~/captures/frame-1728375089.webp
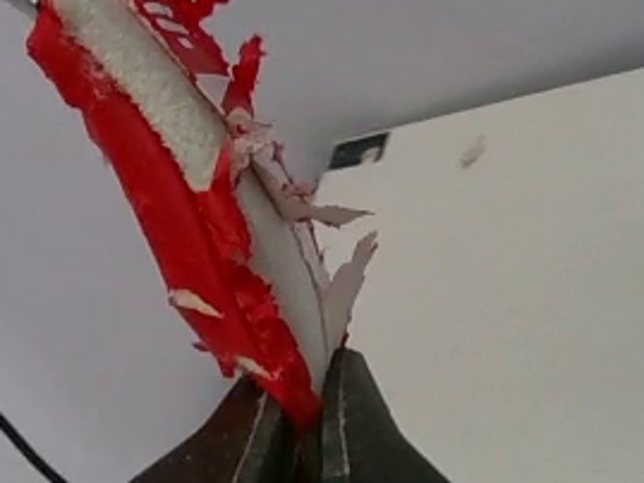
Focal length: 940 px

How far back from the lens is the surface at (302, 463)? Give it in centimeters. 9.7
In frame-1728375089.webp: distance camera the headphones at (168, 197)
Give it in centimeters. 11.4
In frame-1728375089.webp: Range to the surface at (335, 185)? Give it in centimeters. 103.9
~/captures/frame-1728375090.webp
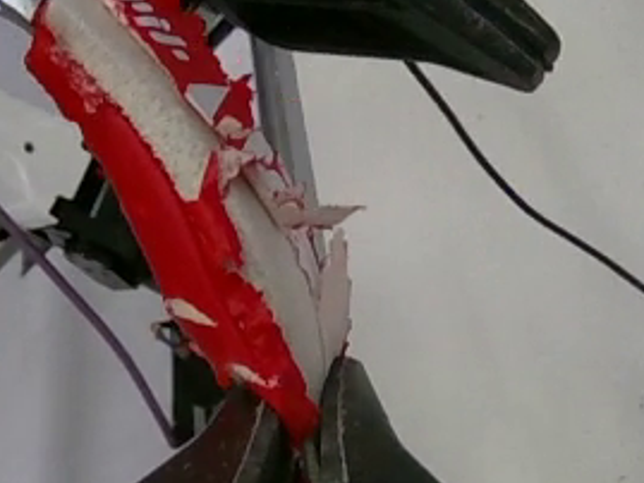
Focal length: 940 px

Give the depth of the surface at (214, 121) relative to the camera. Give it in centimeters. 11.5
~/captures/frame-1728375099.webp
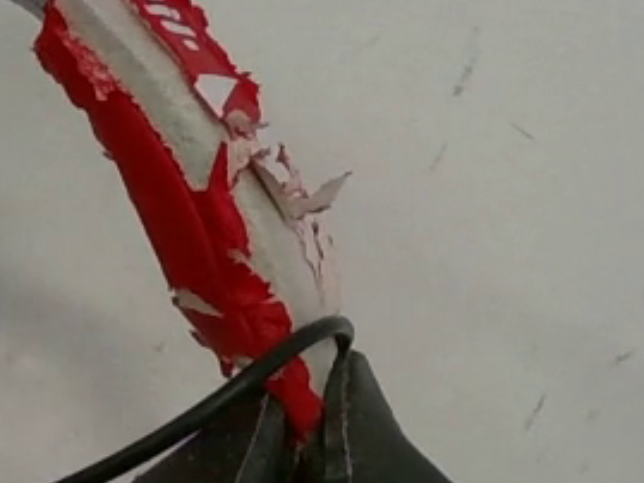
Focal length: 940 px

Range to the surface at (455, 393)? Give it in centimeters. 34.3
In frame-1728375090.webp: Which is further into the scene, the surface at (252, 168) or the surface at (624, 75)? surface at (624, 75)
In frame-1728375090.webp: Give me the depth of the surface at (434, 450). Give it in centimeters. 46.6
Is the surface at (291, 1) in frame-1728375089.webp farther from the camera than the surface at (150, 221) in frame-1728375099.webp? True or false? true
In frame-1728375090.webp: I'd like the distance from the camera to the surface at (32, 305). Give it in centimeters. 94.9
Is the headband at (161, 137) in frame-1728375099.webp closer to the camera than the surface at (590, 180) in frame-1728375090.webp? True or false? true
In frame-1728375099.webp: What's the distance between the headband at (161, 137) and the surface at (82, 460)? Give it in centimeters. 21.5
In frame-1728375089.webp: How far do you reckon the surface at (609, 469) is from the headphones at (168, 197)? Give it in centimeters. 52.4
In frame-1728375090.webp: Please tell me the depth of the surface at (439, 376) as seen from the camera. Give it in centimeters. 48.7
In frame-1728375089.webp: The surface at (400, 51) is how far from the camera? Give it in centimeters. 82.2
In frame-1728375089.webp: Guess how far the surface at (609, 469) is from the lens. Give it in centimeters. 57.6
